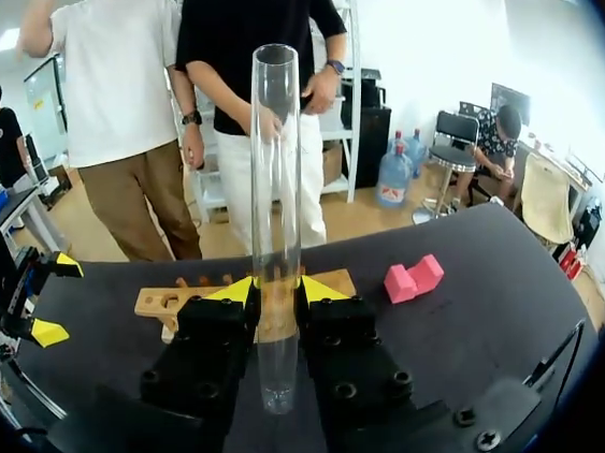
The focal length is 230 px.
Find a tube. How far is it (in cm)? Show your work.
Location: (274, 134)
Opposite edges: (253, 229), (299, 228)
Apparent size = √((299 - 253)² + (229 - 228)²) = 46 px
Real size ≈ 1.9 cm
Distance from the camera = focal length × real size / apparent size = 230 × 1.9 / 46 = 9.5 cm
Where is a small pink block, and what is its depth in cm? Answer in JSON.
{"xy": [401, 289], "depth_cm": 25.3}
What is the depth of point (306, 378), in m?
0.20
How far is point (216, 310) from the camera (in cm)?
6.9
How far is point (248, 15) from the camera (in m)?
0.44
